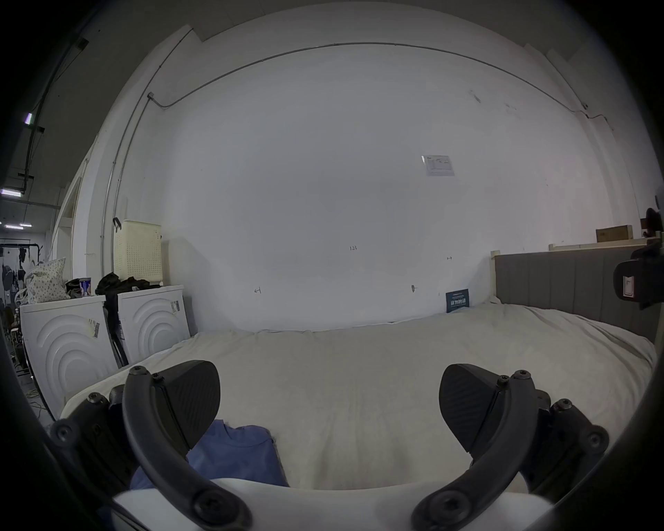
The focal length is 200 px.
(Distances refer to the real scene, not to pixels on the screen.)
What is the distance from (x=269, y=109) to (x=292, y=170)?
68.0cm

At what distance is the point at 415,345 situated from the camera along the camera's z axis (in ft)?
2.32

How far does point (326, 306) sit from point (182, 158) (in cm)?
185.2

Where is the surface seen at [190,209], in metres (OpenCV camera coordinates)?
(-1.157, -0.467, 1.292)

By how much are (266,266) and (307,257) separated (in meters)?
0.28

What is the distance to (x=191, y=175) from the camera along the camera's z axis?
50.88 inches

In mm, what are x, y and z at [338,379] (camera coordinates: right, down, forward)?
(19, 354, 551)

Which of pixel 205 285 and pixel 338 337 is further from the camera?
pixel 205 285

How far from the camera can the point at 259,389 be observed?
50.6 centimetres

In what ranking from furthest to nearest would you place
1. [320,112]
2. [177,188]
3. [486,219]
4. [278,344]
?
[177,188] > [320,112] > [486,219] > [278,344]

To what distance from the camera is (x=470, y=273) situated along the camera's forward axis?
109.3 centimetres

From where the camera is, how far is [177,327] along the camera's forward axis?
105.0 cm

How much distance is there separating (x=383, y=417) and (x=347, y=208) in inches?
42.46

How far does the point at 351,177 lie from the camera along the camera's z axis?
45.98 inches

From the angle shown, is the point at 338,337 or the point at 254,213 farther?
the point at 254,213

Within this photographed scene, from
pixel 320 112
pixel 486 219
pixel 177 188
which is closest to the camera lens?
pixel 486 219

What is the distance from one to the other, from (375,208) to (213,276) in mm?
1210

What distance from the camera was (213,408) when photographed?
0.223 feet

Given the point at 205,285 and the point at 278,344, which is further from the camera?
the point at 205,285

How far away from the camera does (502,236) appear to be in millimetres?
1063

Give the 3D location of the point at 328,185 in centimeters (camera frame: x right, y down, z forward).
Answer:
(-2.3, -51.3, 118.2)

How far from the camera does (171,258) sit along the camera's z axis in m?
1.32

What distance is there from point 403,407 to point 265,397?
374 millimetres
